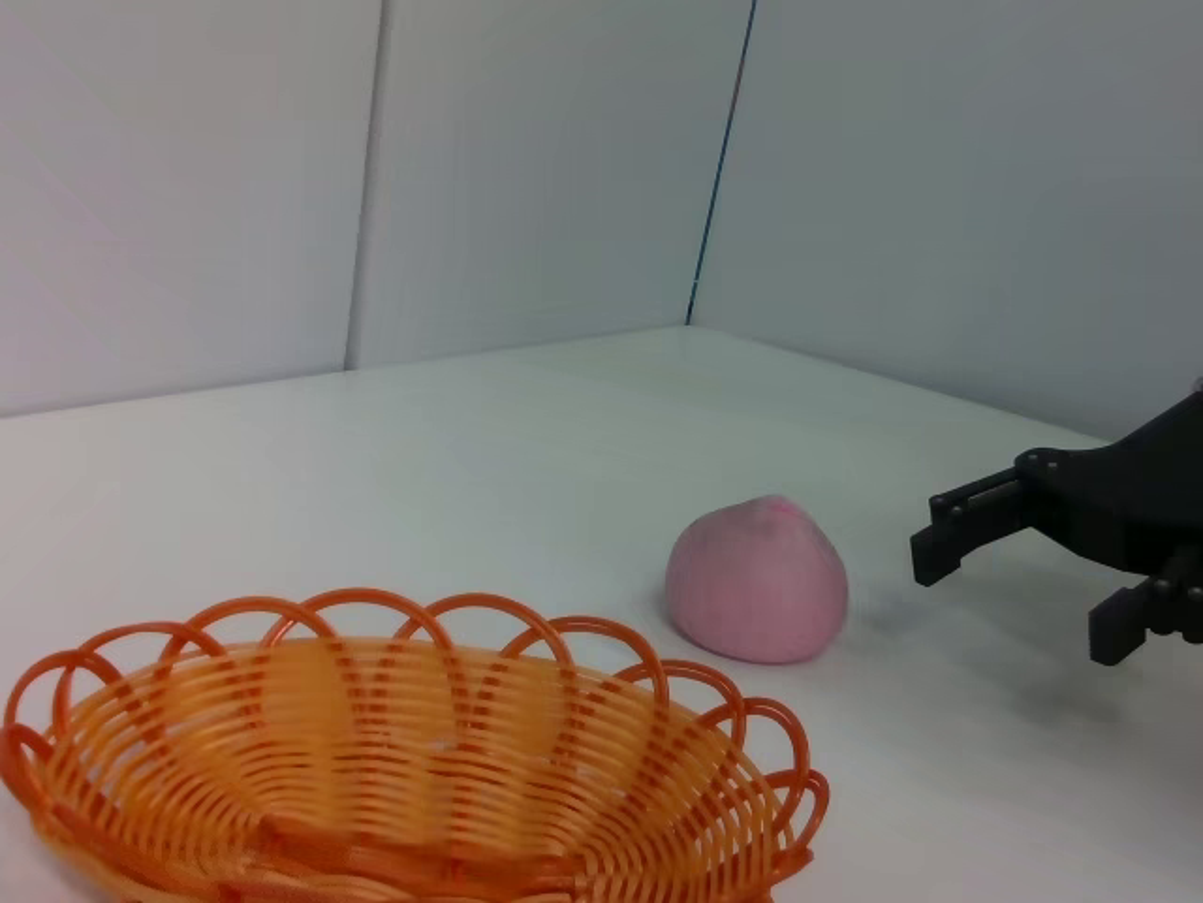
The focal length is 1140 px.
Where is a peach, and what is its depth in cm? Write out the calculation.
Pixel: (756, 582)
Endpoints: (666, 580), (846, 580)
Apparent size = 846 - 666 = 180 px
Real size: about 6.2 cm
Distance from the camera = focal length * real size / apparent size = 1140 * 6.2 / 180 = 39.3 cm
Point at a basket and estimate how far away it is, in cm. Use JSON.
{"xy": [405, 783], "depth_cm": 28.3}
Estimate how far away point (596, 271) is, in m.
0.800
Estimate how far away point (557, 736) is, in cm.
29.7
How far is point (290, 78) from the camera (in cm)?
54.7
